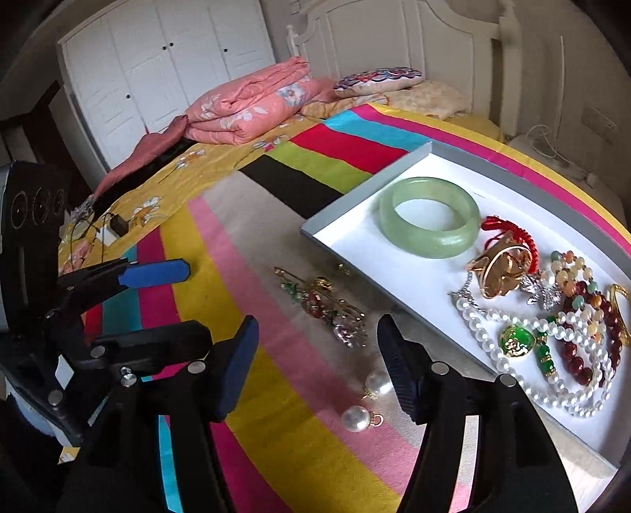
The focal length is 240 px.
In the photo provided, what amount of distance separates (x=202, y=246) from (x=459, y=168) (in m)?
0.256

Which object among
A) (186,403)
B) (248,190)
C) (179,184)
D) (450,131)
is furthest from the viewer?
(179,184)

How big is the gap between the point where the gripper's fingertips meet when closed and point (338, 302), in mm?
18

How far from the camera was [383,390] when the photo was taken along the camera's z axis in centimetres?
10.1

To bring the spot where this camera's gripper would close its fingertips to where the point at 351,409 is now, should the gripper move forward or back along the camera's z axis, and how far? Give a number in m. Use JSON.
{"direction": "back", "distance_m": 0.031}

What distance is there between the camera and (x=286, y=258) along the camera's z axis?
0.180 metres

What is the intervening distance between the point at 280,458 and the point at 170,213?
2.377ft

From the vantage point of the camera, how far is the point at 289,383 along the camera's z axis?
0.394 ft

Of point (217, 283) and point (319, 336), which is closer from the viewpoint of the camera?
point (319, 336)

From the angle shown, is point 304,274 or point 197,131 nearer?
point 304,274

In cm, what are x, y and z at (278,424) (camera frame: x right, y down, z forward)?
(-2.0, 8.5, 10.6)

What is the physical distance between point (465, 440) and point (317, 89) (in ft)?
4.160

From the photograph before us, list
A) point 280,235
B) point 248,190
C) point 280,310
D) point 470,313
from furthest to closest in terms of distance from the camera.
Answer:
point 248,190
point 280,235
point 280,310
point 470,313

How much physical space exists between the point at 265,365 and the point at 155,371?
0.069 meters

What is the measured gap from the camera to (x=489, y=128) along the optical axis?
600 millimetres

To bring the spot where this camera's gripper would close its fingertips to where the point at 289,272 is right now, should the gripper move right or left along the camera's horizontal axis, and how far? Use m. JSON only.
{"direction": "left", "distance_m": 0.021}

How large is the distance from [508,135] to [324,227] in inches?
37.54

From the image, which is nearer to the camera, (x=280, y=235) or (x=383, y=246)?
(x=383, y=246)

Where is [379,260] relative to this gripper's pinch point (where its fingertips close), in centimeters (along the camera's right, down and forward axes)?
(4.0, -3.7, 2.9)

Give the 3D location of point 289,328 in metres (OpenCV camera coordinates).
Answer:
(-0.017, 0.041, 0.142)

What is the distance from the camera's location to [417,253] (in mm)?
148

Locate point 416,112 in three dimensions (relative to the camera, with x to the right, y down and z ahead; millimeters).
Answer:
(313, -468, 617)

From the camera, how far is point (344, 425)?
9.5 centimetres

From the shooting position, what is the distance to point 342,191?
0.222 meters

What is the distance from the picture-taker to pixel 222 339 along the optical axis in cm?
14.6

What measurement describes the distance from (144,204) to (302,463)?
973mm

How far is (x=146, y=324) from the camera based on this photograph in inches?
6.49
